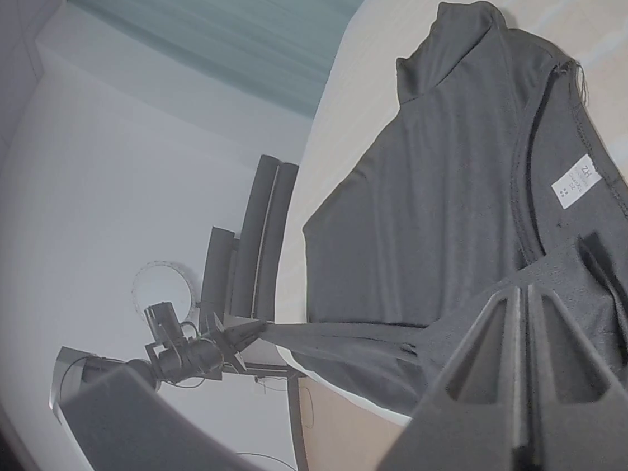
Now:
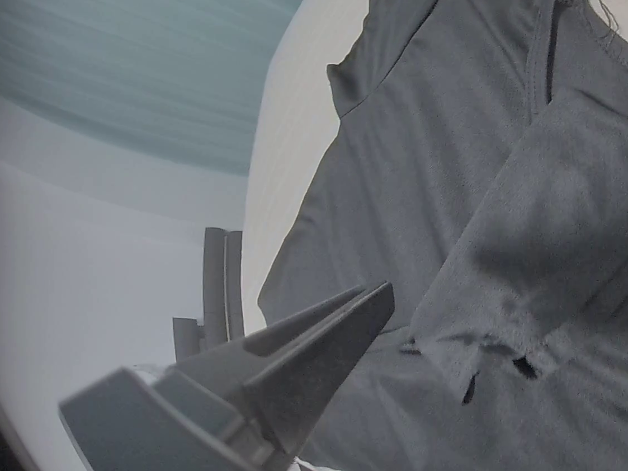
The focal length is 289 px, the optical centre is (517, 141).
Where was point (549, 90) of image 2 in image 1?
[532, 136]
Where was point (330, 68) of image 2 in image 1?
[399, 60]
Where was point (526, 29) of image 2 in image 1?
[530, 85]
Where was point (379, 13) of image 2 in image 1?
[444, 23]
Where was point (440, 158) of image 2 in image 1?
[460, 159]
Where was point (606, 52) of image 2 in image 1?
[573, 119]
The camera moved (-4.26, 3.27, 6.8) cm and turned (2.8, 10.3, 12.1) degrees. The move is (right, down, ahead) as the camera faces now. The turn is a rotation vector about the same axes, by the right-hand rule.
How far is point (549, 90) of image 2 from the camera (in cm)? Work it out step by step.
Same point in image 1: (532, 136)
Lens distortion: small
Corrected for the turn = (532, 136) rotated by (-2.8, -10.3, -12.1) degrees = (480, 153)
Parallax in x = 480 - 549 = -69 px
Pixels from centre = 480 - 517 = -37 px
Depth = (focal length * move right - pixels from centre * move ahead) / parallax = (289 * (-4.26) - (-37) * 6.8) / (-69) = (-1231.14 - (-251.6)) / (-69) = -979.54 / (-69) = 14.2 cm
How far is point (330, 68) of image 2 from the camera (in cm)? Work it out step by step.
Same point in image 1: (399, 60)
Lens distortion: too large to triangulate
Depth ~ 29.8 cm
